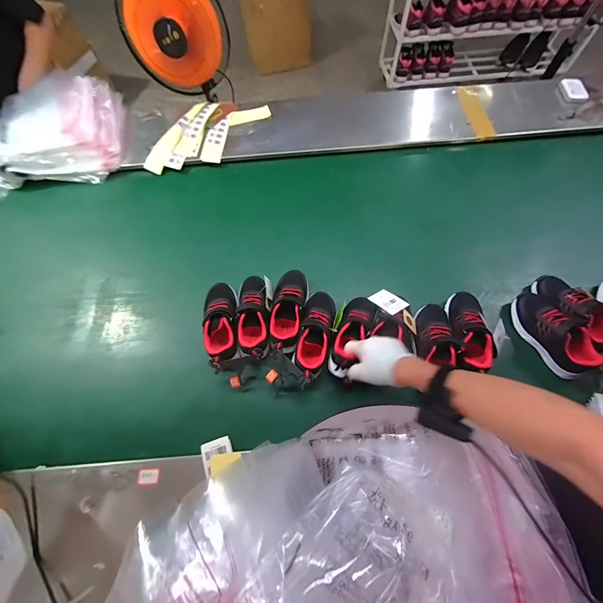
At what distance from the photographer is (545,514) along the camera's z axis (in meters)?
0.372

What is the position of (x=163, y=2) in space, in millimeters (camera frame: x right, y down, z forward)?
(-365, -793, 773)

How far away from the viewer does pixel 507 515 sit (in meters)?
0.409

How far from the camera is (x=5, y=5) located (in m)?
0.749

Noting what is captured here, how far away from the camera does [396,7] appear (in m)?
1.441

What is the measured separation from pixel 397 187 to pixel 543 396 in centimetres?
65.7

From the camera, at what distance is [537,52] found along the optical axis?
5.262 ft

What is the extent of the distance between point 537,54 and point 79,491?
8.631 feet

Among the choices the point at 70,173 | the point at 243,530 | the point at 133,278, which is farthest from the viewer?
the point at 70,173

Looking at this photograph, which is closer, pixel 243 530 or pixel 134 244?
pixel 243 530

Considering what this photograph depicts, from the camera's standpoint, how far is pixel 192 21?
0.809 m

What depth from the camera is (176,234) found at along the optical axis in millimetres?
760

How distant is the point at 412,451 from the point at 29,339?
0.797 m

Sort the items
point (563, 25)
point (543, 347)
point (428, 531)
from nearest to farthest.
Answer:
point (428, 531)
point (543, 347)
point (563, 25)

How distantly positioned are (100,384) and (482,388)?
67.7cm

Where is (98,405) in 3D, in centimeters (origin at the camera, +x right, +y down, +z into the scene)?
(-40.4, 20.6, 57.9)

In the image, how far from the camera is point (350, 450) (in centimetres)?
49.4

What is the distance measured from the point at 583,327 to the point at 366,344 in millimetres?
439

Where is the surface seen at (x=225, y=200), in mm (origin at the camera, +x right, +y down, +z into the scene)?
(-205, -275, 792)

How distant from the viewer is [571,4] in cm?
133.3

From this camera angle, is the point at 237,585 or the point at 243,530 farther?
the point at 243,530

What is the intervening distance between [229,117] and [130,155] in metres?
0.298

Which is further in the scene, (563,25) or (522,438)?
(563,25)
